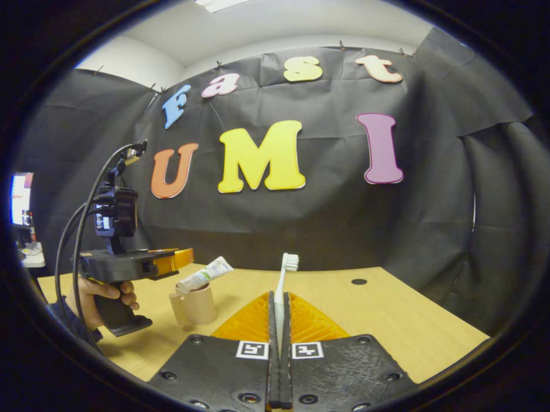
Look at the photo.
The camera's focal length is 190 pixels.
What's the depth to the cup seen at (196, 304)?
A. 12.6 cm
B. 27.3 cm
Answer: B. 27.3 cm
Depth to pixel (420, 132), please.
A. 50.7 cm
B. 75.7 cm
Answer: A. 50.7 cm
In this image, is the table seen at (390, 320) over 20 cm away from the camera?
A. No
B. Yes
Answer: B. Yes
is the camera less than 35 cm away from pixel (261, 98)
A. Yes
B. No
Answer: B. No
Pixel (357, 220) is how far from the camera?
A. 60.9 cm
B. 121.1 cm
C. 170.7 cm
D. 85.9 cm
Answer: A. 60.9 cm
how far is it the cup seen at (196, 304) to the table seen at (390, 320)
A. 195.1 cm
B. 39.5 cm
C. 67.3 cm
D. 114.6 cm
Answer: B. 39.5 cm
